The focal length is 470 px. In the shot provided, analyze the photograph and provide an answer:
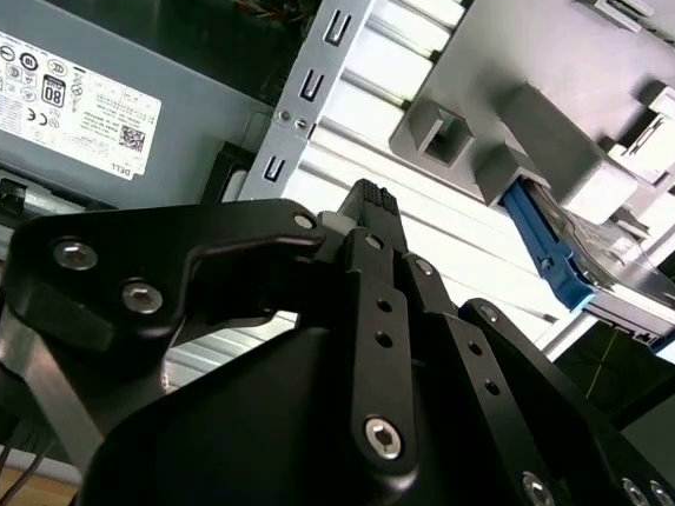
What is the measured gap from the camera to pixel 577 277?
0.243 metres

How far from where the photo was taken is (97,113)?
7.69 inches

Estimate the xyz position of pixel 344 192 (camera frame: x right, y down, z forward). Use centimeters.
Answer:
(0.6, -5.1, 39.0)

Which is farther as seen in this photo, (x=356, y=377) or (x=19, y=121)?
(x=19, y=121)

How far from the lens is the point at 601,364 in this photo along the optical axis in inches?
64.81

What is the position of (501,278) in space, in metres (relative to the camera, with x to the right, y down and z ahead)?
(0.154, 0.024, 0.435)

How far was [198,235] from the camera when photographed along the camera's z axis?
0.092 metres

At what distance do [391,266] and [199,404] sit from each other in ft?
0.208

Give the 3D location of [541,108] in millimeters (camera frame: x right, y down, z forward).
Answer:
(132, -93, 295)

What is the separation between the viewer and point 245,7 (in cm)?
29.5

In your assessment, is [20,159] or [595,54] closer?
[20,159]

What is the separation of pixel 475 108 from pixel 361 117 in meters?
0.085

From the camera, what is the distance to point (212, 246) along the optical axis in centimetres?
9.1

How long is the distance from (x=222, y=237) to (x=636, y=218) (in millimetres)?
402

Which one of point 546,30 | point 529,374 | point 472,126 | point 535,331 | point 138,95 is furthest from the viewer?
point 535,331

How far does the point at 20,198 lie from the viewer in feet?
0.687

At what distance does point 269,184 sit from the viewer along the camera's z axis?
195 millimetres

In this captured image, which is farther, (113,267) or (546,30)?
(546,30)

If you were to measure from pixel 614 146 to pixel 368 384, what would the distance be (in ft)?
1.135

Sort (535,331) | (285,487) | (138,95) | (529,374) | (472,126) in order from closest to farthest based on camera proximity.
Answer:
1. (285,487)
2. (529,374)
3. (138,95)
4. (472,126)
5. (535,331)

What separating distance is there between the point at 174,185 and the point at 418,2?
0.687 feet

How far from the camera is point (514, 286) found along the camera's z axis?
17.33 inches

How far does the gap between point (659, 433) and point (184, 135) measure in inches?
83.19
